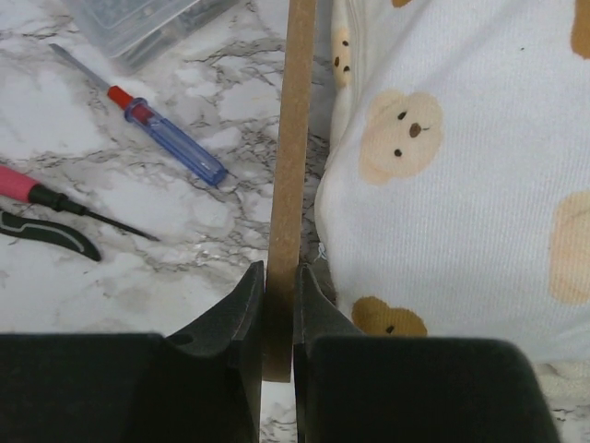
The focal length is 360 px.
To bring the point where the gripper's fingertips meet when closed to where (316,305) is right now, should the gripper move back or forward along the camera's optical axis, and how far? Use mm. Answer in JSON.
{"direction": "back", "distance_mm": 52}

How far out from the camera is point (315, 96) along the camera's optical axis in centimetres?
31.6

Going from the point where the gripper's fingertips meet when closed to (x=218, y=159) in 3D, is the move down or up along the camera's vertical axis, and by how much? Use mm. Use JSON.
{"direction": "up", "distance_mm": 75}

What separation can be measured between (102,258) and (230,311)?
0.245 meters

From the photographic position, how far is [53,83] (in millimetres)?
318

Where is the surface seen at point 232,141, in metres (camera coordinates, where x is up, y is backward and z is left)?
(0.072, -0.309, 0.056)

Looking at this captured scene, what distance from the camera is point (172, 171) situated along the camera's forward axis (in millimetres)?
305

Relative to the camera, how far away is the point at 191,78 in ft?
1.046

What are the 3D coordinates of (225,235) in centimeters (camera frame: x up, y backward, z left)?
(-0.8, -29.6, 5.9)

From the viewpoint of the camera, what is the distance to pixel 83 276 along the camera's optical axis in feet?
0.952

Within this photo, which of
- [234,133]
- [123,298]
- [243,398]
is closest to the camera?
[243,398]

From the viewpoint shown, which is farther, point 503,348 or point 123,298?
point 123,298

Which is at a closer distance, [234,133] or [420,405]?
[420,405]

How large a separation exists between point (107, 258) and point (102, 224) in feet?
0.095

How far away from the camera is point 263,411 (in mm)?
274

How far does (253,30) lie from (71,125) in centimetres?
18.1

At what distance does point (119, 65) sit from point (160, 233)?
151 millimetres

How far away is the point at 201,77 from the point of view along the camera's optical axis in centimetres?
31.9

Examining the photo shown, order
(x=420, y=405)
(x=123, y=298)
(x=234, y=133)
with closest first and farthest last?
(x=420, y=405) < (x=123, y=298) < (x=234, y=133)

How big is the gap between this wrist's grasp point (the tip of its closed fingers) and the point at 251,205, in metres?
0.159

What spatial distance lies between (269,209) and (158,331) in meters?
0.132

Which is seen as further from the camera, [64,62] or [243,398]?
[64,62]

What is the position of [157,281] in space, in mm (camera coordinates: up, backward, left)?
(-44, -290, 113)

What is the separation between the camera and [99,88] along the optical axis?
0.318 metres

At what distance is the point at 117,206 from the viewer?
0.300 metres

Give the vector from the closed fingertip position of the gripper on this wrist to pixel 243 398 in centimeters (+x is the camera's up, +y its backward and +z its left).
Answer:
(-1.8, 7.1, 0.5)

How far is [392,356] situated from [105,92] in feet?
1.181
